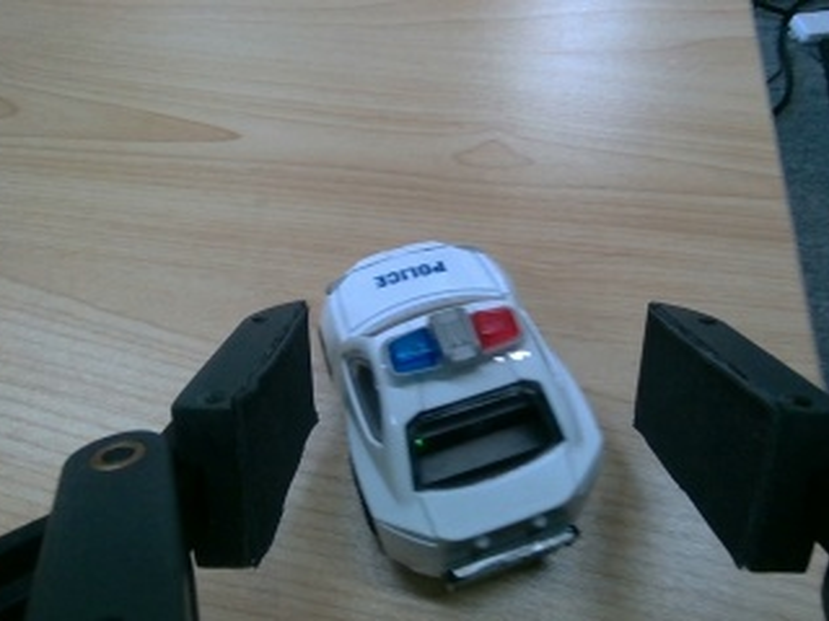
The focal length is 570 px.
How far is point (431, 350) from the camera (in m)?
0.083
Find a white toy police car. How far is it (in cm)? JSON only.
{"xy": [462, 399], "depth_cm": 8.5}
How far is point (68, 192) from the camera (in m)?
0.153
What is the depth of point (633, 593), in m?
0.101
